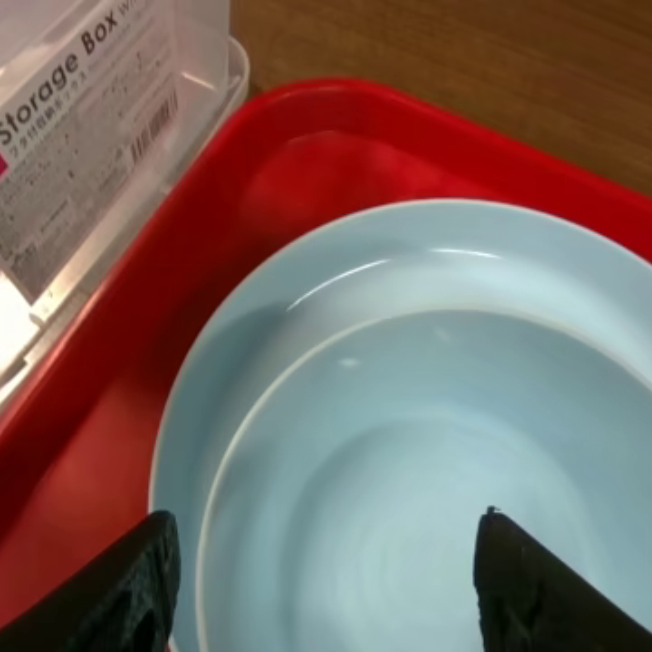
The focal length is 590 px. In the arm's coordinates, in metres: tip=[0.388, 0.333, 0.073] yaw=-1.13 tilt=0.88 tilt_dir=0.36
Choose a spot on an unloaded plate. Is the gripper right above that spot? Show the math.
Unloaded plate: pixel (299, 326)
Where the gripper would land: (298, 568)
Offset right in the image ≈ -0.002 m
Offset up in the image ≈ 0.071 m
Image right, in the arm's axes = (cos(yaw), sin(yaw)) = (cos(-1.13), sin(-1.13)) = (0.427, -0.904)
Image up, in the arm's axes = (-sin(yaw), cos(yaw)) = (0.904, 0.427)
Move = offset right · image right + offset up · image up = -0.002 · (0.427, -0.904) + 0.071 · (0.904, 0.427) = (0.063, 0.032) m
Target = tip + move = (0.388, 0.333) + (0.063, 0.032) = (0.451, 0.365) m
Length of the move = √(0.063² + 0.032²) = 0.071 m
Lined up (within 0.02 m)? 0.071 ≥ 0.02, so no
